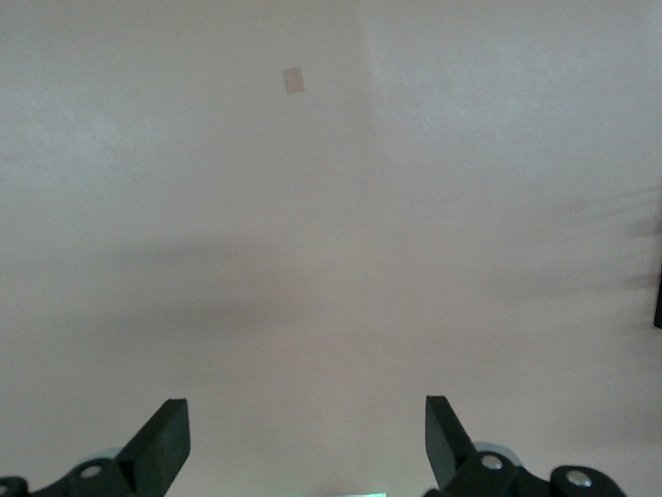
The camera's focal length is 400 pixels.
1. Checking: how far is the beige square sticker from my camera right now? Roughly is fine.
51 centimetres or so.
